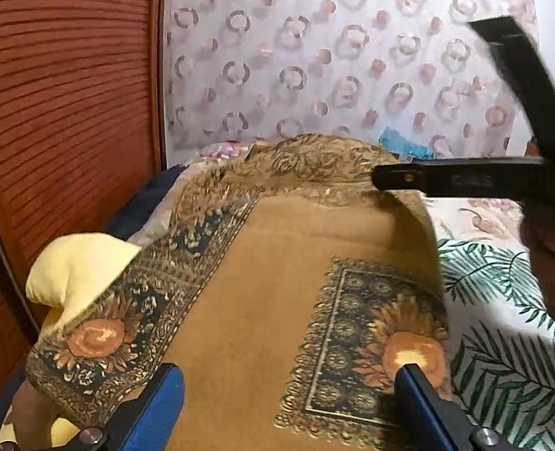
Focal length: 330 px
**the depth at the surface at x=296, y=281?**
approx. 165 mm

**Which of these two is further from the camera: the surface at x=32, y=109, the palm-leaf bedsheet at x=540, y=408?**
the surface at x=32, y=109

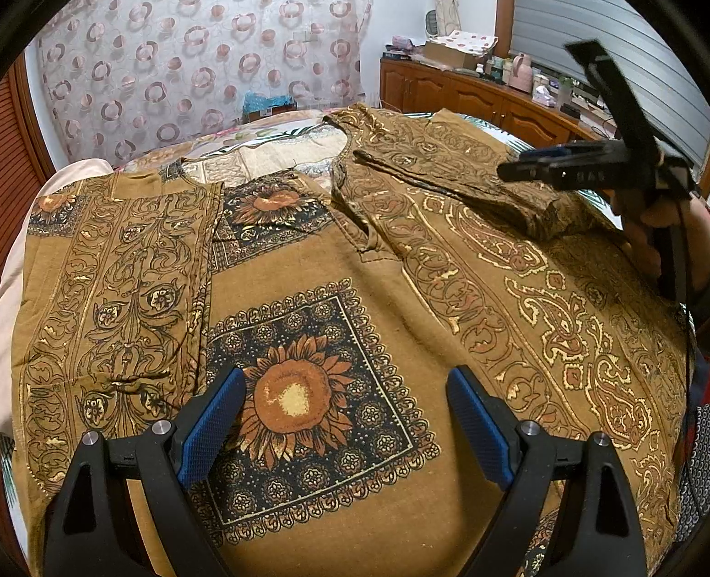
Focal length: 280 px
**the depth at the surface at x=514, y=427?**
approx. 70 mm

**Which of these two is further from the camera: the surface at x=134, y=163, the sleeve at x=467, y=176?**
the surface at x=134, y=163

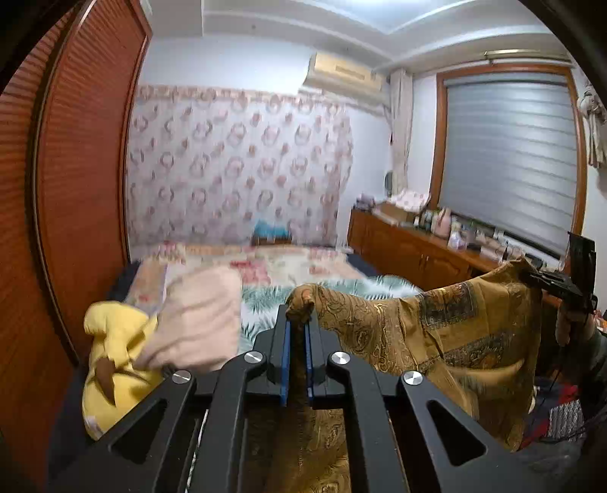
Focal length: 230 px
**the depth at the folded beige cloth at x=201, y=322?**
approx. 369 mm

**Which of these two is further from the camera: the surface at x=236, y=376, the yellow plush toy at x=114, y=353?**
the yellow plush toy at x=114, y=353

